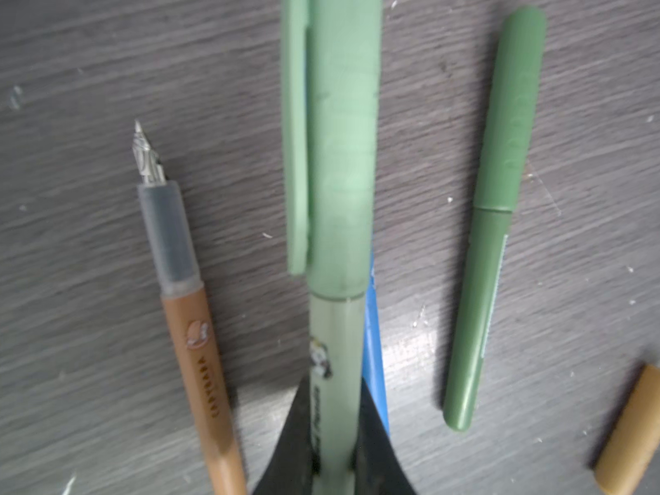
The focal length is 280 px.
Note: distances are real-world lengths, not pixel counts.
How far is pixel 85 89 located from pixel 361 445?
0.380 ft

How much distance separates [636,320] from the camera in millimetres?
124

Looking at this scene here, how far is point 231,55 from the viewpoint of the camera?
8.1 cm

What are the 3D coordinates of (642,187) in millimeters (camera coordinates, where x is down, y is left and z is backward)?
(-23, -128, -112)

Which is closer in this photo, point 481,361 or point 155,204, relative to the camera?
point 155,204

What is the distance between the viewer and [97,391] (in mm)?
93

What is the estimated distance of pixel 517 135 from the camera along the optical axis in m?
0.088

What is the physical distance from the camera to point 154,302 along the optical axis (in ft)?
0.296

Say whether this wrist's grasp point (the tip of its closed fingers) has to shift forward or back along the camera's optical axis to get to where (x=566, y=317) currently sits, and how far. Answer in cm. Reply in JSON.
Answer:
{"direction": "forward", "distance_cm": 2.2}

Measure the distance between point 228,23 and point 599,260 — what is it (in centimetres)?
16.2

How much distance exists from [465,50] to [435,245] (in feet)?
0.206

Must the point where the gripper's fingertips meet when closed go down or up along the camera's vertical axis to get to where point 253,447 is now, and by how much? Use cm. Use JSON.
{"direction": "down", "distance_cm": 2.2}

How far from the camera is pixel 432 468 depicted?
0.121m

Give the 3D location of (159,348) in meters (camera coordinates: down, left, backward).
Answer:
(0.031, 0.057, -0.093)

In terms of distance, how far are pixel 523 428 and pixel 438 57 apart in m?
0.147

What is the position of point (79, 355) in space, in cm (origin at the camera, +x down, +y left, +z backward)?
(3.2, 8.0, -9.0)

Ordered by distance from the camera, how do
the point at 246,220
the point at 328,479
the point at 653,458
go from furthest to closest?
the point at 653,458 → the point at 246,220 → the point at 328,479

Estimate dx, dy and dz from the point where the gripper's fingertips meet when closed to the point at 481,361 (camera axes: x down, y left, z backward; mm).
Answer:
(-8, -57, -8)

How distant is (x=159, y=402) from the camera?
0.097 metres

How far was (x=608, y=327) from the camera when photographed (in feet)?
0.401

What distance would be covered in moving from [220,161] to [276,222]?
0.025 metres

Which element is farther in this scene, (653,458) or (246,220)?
(653,458)

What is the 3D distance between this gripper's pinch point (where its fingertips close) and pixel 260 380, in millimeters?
25

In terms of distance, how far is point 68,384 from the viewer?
0.091 meters

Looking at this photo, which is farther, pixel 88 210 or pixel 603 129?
pixel 603 129

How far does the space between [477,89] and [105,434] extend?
0.168 metres

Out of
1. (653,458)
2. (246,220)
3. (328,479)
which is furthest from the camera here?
(653,458)
